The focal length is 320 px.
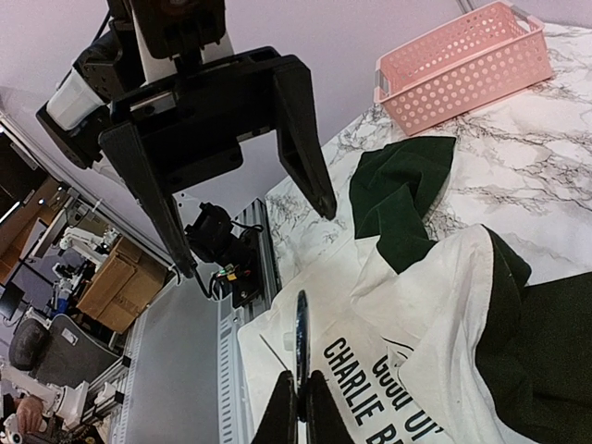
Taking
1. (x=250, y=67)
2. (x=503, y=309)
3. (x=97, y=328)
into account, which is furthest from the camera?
(x=97, y=328)

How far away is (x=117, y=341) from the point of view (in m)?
1.102

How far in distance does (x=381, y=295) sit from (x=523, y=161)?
0.248 meters

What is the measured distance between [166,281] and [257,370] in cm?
56.4

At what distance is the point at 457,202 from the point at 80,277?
3666 mm

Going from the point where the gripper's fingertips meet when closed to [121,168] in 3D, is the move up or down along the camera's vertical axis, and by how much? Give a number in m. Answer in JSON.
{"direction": "up", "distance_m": 0.076}

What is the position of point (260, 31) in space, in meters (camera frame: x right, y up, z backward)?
(-0.076, 0.387, -0.566)

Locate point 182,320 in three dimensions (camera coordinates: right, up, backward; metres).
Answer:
(-0.254, -0.220, -0.644)

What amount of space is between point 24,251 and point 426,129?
5.010 meters

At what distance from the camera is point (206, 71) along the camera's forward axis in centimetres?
15.1

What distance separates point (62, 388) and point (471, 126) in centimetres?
122.5

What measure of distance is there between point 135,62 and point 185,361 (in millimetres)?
519

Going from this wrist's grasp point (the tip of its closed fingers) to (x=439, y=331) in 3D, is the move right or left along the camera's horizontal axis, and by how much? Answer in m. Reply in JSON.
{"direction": "right", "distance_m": 0.087}

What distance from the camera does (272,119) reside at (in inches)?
7.32

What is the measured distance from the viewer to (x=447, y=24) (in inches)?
18.62

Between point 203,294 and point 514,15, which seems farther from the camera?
point 203,294

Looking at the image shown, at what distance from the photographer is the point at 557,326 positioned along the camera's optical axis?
0.181 m

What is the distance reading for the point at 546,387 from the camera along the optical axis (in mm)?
154

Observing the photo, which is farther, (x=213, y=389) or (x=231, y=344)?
(x=231, y=344)

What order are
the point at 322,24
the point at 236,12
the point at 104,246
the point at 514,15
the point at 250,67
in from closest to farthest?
the point at 250,67 → the point at 514,15 → the point at 236,12 → the point at 322,24 → the point at 104,246

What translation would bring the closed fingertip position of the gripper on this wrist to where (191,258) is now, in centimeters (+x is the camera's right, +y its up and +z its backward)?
(-4.8, 3.6, -4.0)

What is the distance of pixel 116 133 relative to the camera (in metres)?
0.128

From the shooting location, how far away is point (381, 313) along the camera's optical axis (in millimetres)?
234

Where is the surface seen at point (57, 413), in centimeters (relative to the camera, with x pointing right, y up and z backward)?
(-73.2, -58.7, -64.4)

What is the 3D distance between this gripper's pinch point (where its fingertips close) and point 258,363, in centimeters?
34.3

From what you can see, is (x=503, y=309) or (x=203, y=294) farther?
(x=203, y=294)

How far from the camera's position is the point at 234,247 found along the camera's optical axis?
55.8cm
